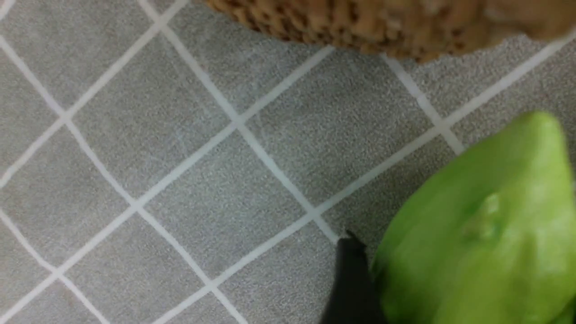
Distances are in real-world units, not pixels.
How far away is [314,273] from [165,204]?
0.180ft

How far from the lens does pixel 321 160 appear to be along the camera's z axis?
0.12 metres

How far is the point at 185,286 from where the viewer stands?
14.4 cm

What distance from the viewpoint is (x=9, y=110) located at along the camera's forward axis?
5.55 inches

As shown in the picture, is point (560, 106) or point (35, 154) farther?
point (35, 154)

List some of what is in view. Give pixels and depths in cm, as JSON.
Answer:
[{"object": "light-green gourd", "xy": [476, 234], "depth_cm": 8.1}, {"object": "checked cloth", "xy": [189, 179], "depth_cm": 13.4}]

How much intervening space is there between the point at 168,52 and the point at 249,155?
0.132 ft

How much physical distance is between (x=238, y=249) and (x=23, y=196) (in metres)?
0.08

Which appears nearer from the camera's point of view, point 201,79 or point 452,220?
point 452,220

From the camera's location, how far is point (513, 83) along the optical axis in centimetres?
10.9

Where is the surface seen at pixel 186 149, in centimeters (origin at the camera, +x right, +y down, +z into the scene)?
(-3.4, -0.6, 13.3)

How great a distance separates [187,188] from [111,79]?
4.3 centimetres

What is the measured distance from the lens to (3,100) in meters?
0.14

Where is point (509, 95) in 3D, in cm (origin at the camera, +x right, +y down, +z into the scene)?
(5.9, -1.9, 11.0)

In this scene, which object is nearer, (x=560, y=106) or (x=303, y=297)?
(x=560, y=106)

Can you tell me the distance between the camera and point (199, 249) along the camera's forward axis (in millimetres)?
140

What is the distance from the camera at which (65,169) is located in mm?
143

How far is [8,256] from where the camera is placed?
15.4 cm
